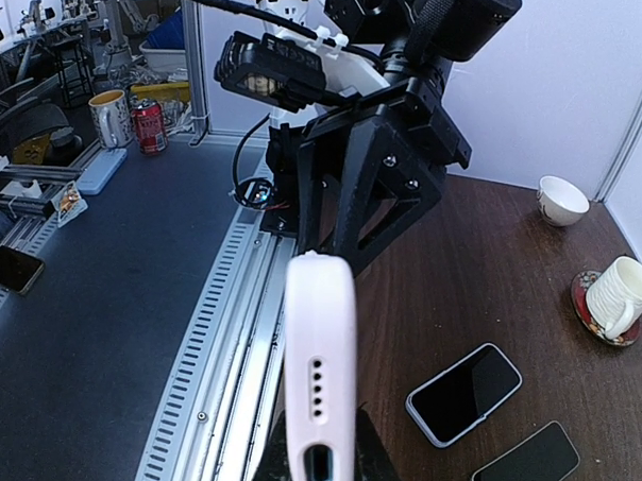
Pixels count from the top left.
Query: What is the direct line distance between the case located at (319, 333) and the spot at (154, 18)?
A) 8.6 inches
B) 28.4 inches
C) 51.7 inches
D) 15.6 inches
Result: C)
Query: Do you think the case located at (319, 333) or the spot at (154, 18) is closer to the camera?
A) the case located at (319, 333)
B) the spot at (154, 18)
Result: A)
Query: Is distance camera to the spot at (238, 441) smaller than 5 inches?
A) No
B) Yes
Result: A)
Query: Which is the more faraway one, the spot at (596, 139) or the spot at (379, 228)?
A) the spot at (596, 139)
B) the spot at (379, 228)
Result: A)
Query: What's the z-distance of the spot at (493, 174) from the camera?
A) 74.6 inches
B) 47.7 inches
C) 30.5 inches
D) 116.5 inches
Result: C)
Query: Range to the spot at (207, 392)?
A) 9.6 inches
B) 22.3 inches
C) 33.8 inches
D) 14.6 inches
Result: D)
